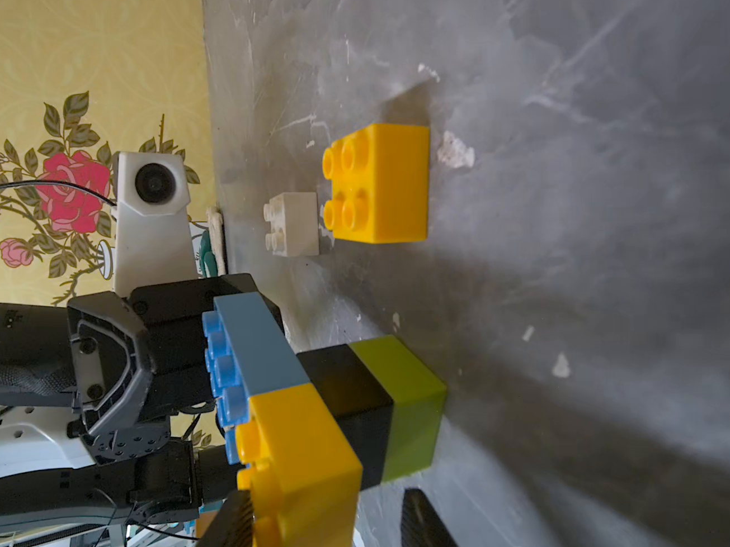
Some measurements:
how much sideways and how much vertical for the gripper to target the yellow brick at (x=306, y=466)
Round it.
0 centimeters to the left, 2 centimeters up

In this picture, the green brick at (x=409, y=409) is left of the gripper or right?
right

Is the green brick at (x=409, y=409) beyond where the jaws end up after a 1 centimeter advance along their pointing direction?
yes

